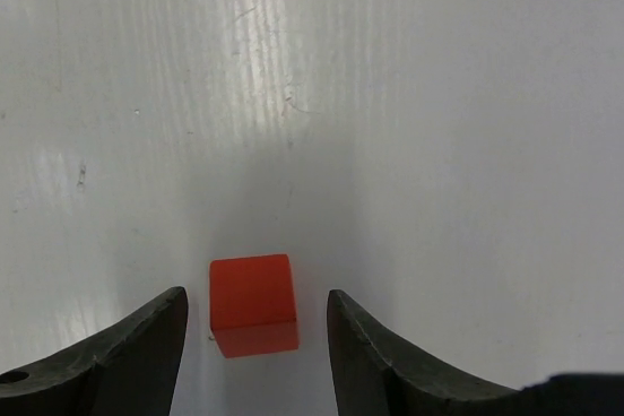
The red-orange block located at x=253, y=315 is roughly 2.8 centimetres across.
